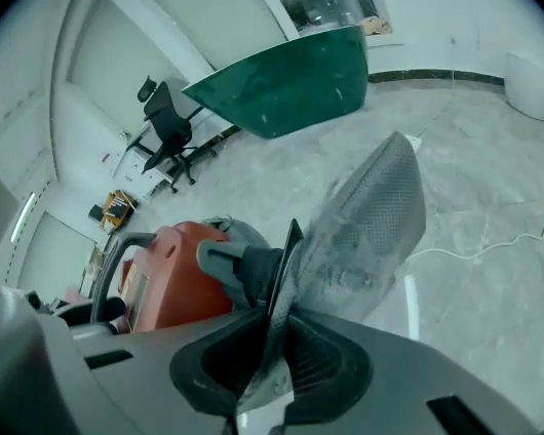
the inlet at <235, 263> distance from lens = 12.8 centimetres
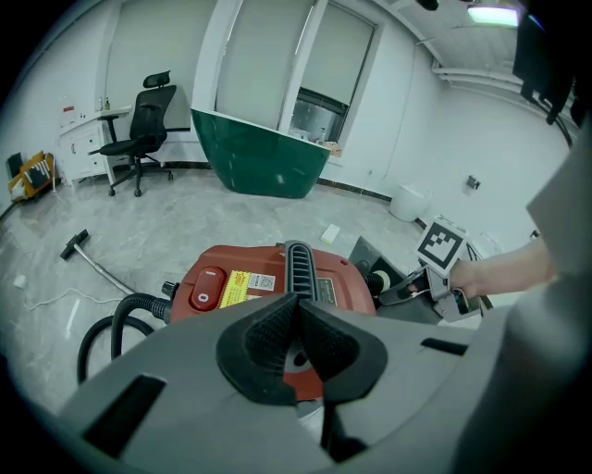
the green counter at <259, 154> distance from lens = 93.1 centimetres
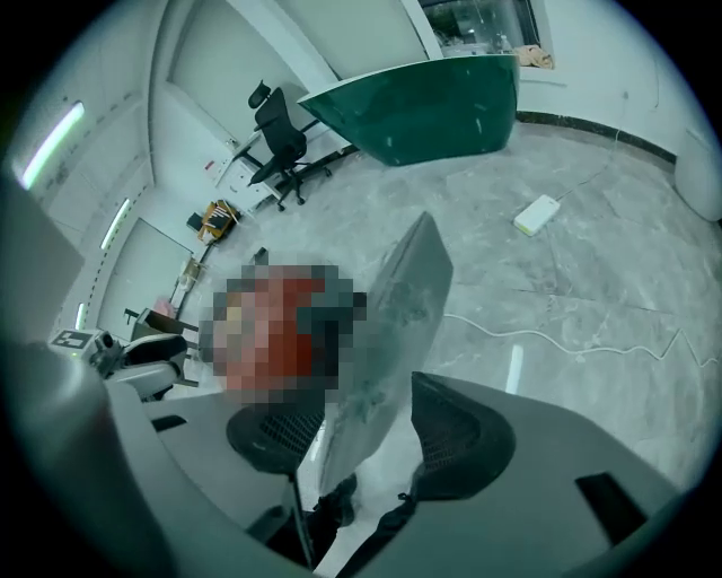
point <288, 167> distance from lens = 135.5 centimetres
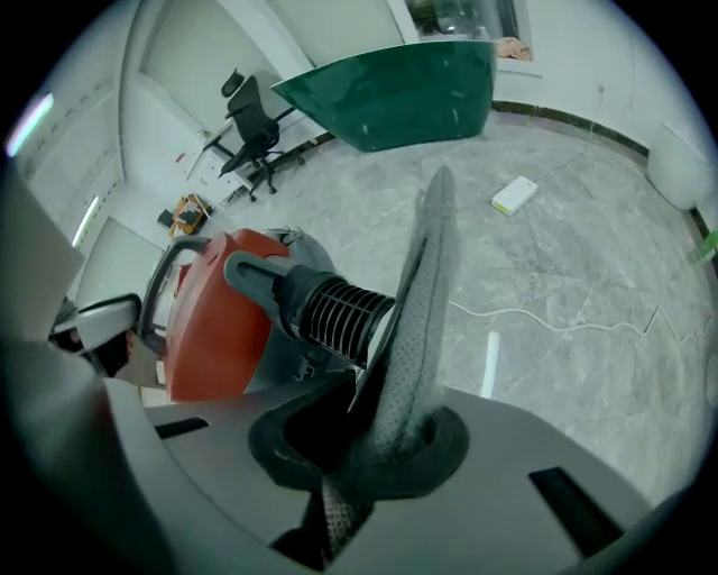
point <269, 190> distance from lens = 126.9 centimetres
